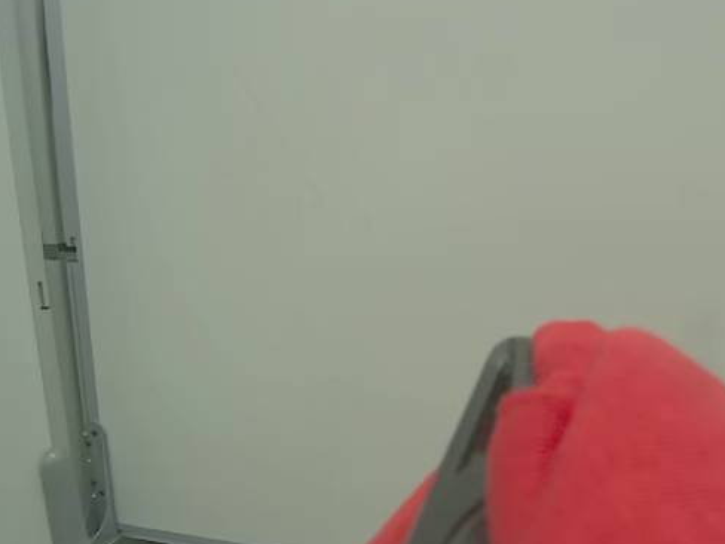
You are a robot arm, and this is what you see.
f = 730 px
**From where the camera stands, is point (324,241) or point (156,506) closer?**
That's point (324,241).

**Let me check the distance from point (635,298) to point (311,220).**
Around 16.1 inches, point to point.

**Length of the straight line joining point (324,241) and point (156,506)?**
About 19.3 inches.

